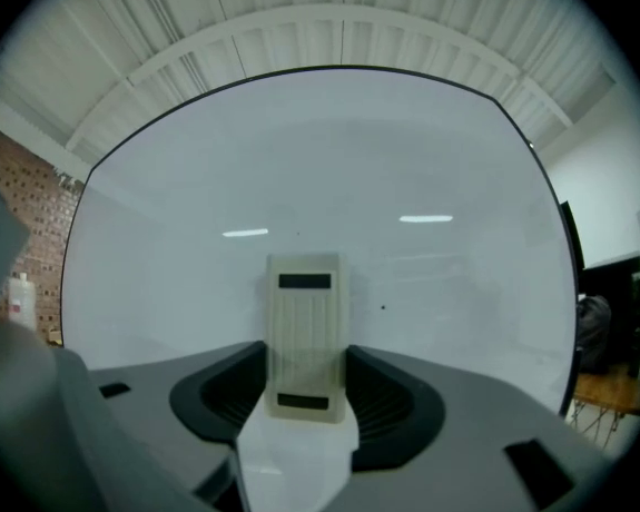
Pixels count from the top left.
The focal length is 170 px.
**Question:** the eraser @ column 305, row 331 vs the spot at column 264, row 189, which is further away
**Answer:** spot at column 264, row 189

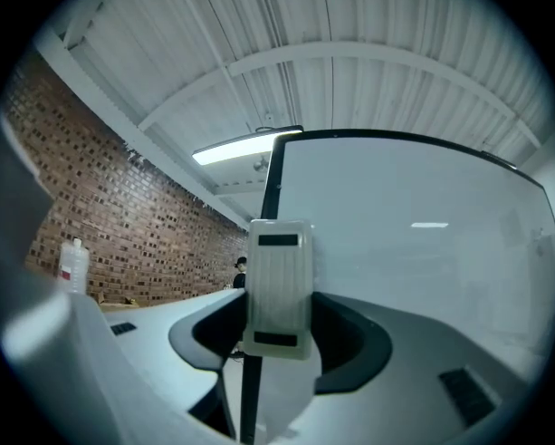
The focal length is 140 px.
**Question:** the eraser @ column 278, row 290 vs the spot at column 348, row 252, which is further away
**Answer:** spot at column 348, row 252

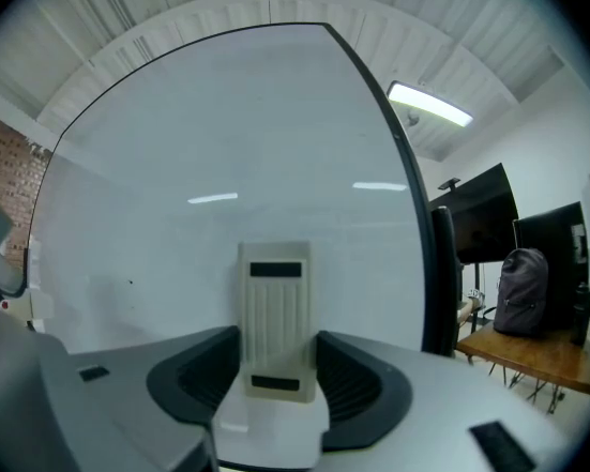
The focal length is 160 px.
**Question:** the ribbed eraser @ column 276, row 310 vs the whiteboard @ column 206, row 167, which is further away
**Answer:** whiteboard

